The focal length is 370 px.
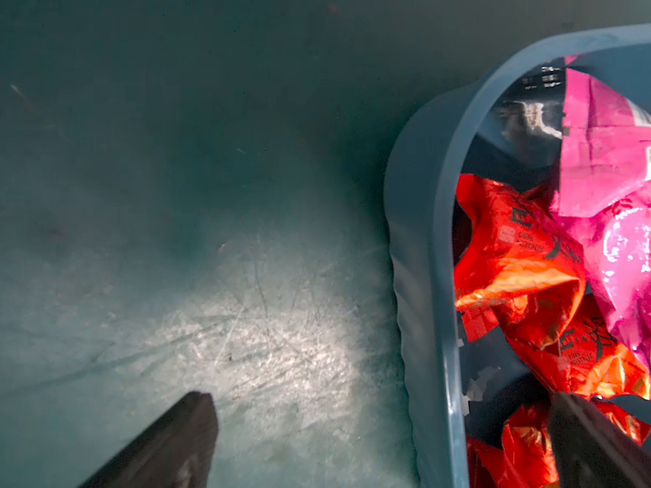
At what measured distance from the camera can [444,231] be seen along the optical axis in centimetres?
9.2

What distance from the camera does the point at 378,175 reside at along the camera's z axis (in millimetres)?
154

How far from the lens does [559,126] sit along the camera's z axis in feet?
0.393

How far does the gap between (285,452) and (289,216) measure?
9.9 cm

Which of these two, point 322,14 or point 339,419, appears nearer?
point 322,14

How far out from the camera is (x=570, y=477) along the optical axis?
0.278 ft

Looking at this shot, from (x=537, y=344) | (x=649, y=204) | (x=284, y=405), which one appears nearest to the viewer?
(x=649, y=204)

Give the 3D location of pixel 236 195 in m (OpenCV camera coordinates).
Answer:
(-0.032, -0.017, 0.143)

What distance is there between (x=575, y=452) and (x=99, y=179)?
15.6 cm

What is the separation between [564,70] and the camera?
120 millimetres

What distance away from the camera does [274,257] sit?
0.497 feet

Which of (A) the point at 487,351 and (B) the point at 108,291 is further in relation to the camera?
(A) the point at 487,351

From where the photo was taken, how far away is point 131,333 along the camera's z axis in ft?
0.479

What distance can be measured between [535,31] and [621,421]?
7.56 inches

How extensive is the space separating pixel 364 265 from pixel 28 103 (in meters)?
0.123

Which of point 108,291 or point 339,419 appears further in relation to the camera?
point 339,419

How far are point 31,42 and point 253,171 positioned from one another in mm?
71

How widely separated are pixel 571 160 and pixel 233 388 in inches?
6.01

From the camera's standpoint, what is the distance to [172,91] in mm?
130

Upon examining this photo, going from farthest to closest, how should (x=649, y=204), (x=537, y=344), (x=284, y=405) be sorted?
1. (x=284, y=405)
2. (x=537, y=344)
3. (x=649, y=204)

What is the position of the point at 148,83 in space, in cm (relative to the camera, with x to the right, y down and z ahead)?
(-5.7, -5.0, 12.8)

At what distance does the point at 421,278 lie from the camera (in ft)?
0.361

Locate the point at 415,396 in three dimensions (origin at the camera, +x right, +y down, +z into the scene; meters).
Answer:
(0.037, 0.058, 0.150)
